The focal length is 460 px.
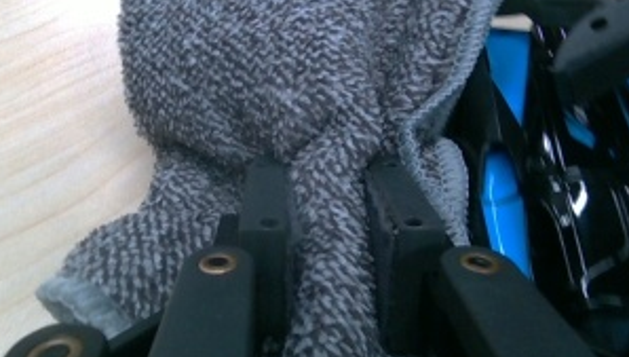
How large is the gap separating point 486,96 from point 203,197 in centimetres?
7.0

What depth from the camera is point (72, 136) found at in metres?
0.126

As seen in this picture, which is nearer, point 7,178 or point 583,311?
point 583,311

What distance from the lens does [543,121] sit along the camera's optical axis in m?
0.112

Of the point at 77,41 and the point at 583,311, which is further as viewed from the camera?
the point at 77,41

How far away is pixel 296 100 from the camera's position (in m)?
0.087

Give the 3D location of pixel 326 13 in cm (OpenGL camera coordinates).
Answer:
(0.2, 3.2, -8.9)

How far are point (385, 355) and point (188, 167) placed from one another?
0.056 m

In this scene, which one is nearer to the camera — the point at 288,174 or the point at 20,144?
the point at 288,174

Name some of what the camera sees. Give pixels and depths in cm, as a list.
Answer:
- grey terry cloth (307, 68): 8.7 cm

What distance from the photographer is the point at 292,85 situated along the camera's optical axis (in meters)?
0.087

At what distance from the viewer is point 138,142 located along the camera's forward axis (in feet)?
0.419

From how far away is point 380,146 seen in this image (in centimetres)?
9.1

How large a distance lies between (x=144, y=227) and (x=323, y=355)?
0.045 meters

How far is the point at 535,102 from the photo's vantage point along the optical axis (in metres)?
0.116

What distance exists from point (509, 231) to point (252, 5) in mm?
71

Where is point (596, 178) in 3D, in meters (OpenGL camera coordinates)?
(0.059, 0.000, -0.100)

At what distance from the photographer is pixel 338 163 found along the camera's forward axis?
0.085 metres
